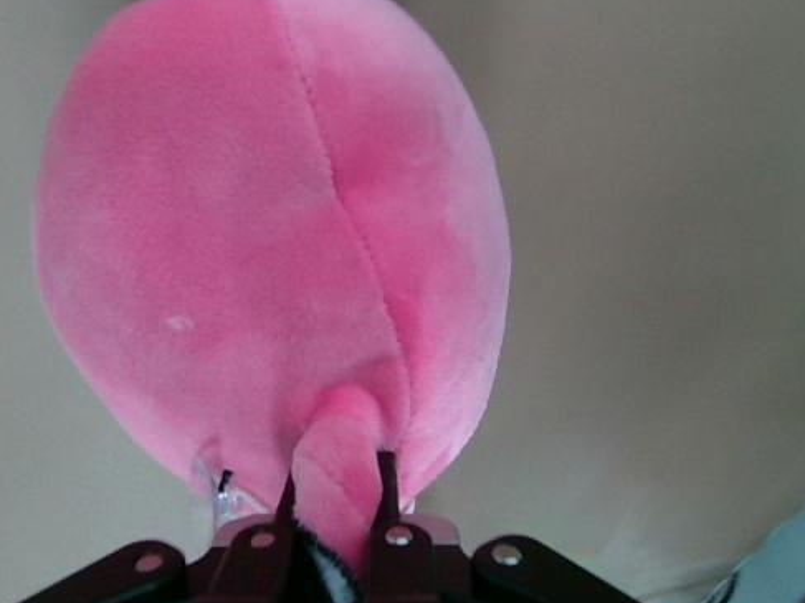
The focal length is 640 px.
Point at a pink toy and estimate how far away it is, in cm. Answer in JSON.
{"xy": [271, 237], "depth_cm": 15.9}
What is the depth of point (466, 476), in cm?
62.3
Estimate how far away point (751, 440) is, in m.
0.732
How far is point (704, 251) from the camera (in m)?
0.505
